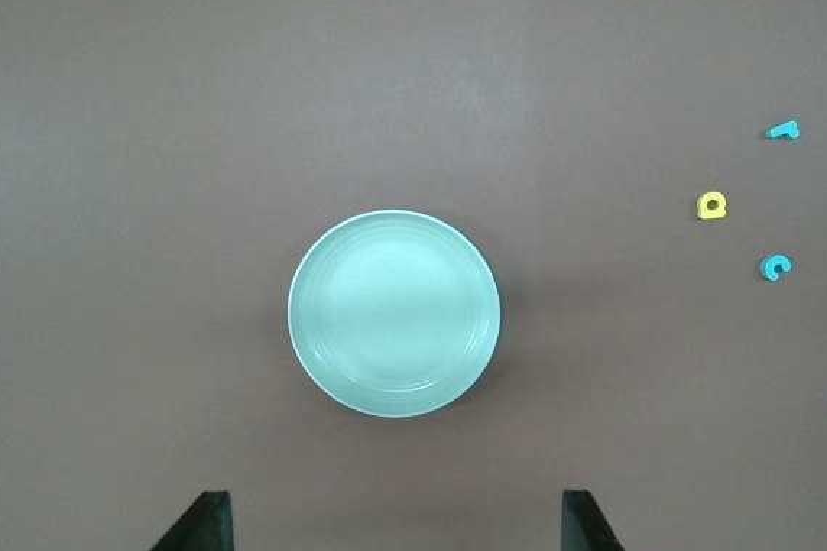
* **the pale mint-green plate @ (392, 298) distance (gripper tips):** 379 mm
